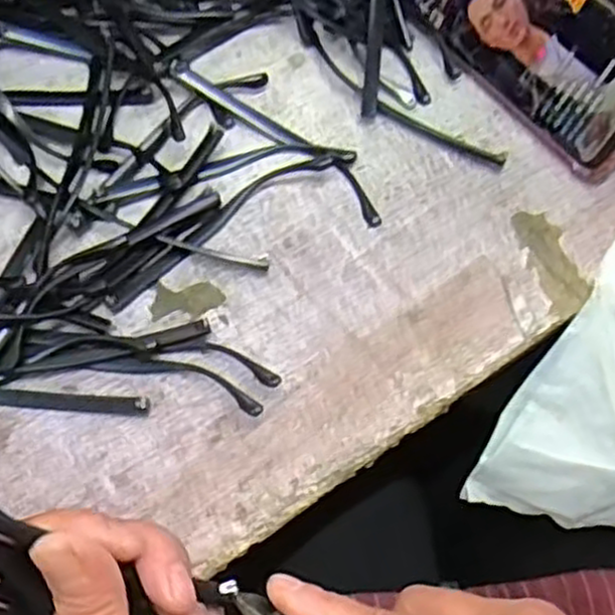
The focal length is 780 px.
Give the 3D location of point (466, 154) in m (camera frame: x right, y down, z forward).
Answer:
(0.087, -0.081, 0.450)

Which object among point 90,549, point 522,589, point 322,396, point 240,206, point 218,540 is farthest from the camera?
point 522,589

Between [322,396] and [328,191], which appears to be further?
[328,191]

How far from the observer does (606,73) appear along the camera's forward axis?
0.414 meters

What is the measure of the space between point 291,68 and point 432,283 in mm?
151

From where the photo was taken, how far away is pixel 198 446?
14.55 inches

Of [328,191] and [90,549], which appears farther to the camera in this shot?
[328,191]

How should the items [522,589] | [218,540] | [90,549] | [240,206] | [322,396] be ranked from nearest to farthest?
[90,549], [218,540], [322,396], [240,206], [522,589]

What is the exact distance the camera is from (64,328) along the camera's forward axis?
1.272 ft

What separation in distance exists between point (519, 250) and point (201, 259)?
168 millimetres

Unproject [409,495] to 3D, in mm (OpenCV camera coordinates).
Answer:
(63, 117, 474)

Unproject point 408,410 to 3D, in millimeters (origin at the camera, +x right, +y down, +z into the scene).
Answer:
(49, 51, 383)

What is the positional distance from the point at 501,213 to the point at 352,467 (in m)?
0.164

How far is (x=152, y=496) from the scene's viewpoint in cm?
35.6

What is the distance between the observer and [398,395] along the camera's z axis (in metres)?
0.388

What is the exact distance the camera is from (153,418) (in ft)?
1.225

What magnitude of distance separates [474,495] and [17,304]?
27.1 cm

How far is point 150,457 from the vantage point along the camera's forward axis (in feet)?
1.197

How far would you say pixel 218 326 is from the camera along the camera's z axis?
0.396m

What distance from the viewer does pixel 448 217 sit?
0.433 metres

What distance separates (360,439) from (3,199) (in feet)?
0.739

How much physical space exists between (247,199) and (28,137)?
0.118m

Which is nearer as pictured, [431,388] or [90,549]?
[90,549]
